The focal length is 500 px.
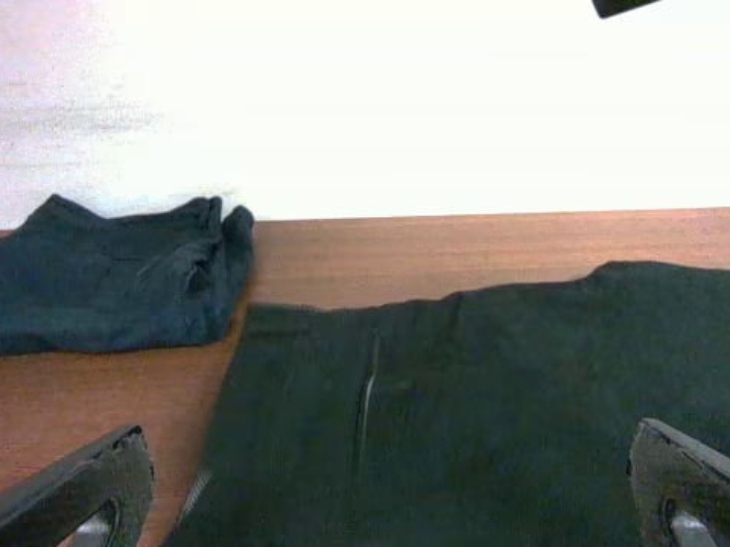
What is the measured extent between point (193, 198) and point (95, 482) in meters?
0.576

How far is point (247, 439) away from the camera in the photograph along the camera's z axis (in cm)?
31.9

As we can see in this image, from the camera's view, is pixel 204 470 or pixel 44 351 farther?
pixel 44 351

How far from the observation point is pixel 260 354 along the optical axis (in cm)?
39.5

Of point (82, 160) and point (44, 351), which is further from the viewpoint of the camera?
point (82, 160)

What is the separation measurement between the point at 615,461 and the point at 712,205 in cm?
50.7

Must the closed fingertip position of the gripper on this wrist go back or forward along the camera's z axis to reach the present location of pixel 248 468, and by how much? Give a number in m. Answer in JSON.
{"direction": "forward", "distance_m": 0.205}

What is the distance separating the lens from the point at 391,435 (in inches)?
12.50

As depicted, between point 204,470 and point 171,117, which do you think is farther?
point 171,117

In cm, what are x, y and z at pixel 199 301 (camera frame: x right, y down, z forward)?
(-13.6, 2.3, 41.8)

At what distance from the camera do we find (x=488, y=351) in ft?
1.267

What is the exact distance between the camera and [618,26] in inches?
20.89

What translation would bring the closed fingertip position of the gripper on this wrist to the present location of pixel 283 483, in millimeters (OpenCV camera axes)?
(-52, 88, 194)

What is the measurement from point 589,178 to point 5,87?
0.693 metres

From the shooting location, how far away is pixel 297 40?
54.3 cm

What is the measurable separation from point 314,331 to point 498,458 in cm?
18.6

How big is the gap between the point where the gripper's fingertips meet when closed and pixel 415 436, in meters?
0.233

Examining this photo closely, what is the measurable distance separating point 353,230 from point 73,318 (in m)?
0.309

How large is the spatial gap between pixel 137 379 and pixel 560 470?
0.305m

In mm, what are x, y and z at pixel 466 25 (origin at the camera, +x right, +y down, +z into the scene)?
(111, -273, 533)

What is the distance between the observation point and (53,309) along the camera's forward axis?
1.392ft

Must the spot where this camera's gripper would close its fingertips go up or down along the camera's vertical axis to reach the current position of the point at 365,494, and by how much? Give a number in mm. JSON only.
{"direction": "down", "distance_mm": 92}

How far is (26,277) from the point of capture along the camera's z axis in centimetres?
45.9

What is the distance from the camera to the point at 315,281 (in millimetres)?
501

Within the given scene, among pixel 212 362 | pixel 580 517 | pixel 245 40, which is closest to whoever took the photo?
pixel 580 517

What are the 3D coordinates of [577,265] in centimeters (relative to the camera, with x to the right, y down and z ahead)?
(22.3, -0.9, 50.6)

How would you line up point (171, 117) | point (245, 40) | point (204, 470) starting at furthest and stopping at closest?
point (171, 117) → point (245, 40) → point (204, 470)
